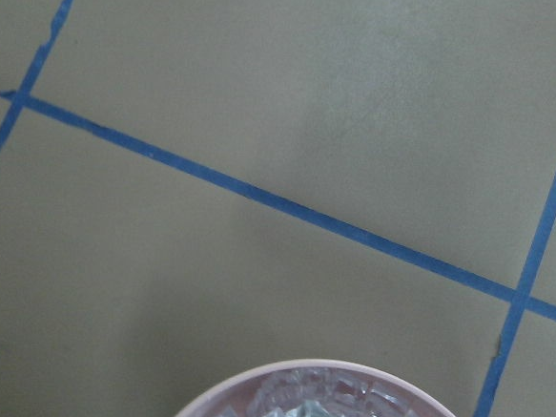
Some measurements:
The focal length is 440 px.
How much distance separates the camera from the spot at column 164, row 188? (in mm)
331 mm
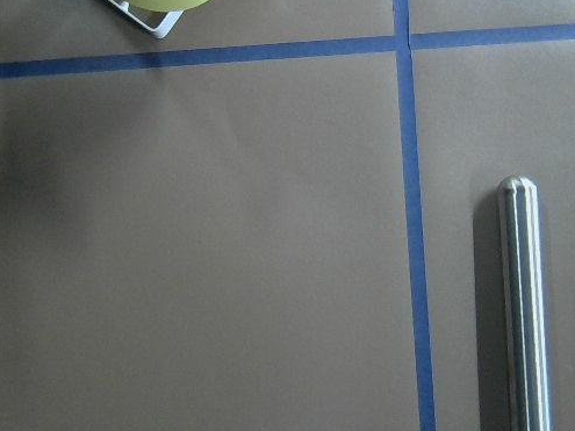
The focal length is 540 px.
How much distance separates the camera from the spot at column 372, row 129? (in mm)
342 mm
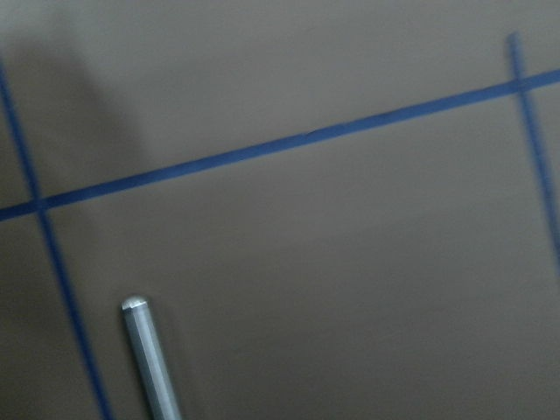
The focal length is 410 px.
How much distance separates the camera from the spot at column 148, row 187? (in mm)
332 mm
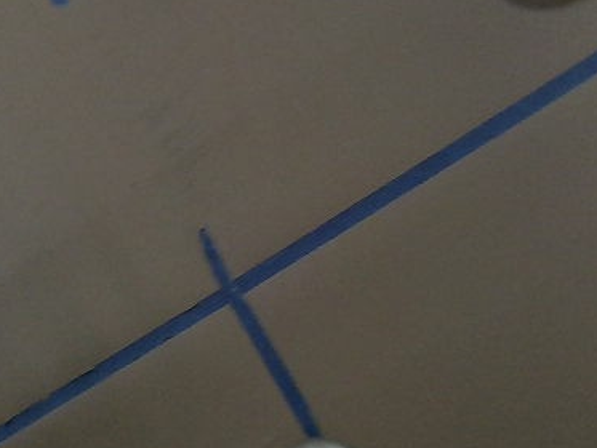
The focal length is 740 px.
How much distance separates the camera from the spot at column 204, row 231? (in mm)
420 mm
